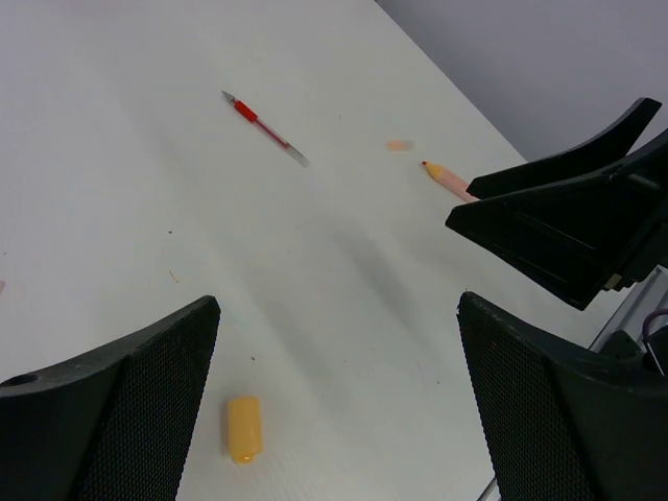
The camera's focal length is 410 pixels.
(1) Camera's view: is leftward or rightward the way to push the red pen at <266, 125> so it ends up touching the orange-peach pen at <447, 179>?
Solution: rightward
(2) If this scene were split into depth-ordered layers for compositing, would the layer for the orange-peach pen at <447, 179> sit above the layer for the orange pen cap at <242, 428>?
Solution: no
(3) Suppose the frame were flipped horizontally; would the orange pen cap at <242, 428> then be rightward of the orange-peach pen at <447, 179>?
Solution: yes
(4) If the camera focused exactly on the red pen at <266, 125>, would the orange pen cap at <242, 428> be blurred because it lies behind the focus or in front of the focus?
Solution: in front of the focus
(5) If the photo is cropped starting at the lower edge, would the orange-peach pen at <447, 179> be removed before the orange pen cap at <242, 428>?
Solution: no
